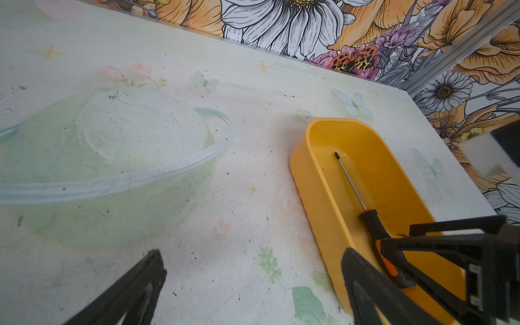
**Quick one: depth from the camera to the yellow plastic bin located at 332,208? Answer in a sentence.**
The depth at the yellow plastic bin located at 332,208 is 19.3cm.

